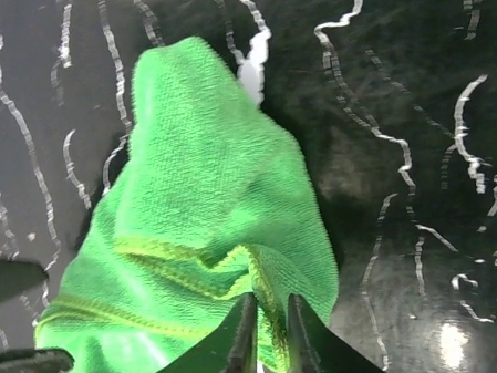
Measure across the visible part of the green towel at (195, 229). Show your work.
Actual span ≈ 11.4 cm
Edge pixels: (106, 195), (336, 283)
Span in the image = √((336 − 106)² + (283 − 195)²) = 246 px
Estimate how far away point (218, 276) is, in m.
0.177
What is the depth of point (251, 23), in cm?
17.2
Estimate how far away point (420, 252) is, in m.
0.174
